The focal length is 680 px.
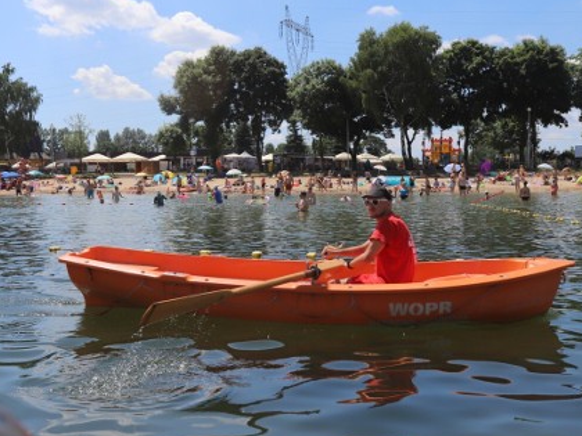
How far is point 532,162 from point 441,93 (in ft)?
41.7

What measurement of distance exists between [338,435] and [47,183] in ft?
214

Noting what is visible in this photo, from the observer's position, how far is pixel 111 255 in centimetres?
1184

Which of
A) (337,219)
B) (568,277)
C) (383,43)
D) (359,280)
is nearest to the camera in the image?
(359,280)

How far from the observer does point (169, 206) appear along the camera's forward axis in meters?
41.1

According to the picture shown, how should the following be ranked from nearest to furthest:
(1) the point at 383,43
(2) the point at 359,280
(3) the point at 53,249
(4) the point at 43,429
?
(4) the point at 43,429 < (2) the point at 359,280 < (3) the point at 53,249 < (1) the point at 383,43

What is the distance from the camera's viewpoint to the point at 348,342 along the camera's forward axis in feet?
29.6

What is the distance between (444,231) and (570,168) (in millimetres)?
52575

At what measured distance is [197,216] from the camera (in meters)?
32.5

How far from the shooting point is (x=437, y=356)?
8435mm

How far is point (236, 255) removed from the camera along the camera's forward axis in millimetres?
17384

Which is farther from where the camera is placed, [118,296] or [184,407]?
[118,296]

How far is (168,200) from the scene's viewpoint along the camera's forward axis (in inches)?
1904

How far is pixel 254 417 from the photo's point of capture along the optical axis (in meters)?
6.33

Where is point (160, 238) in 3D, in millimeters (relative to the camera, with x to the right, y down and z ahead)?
(-4376, 695, 22481)

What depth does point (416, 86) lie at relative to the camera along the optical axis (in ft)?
204

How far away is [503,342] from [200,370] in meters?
4.02

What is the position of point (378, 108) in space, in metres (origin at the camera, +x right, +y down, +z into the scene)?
(8.23, -10.32, 64.85)

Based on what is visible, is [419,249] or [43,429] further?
[419,249]

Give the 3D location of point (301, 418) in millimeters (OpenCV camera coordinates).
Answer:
(92, 1853, 6306)

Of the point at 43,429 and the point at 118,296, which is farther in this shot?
the point at 118,296

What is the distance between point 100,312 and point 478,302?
5683 mm

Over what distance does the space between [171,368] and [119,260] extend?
4.53 meters
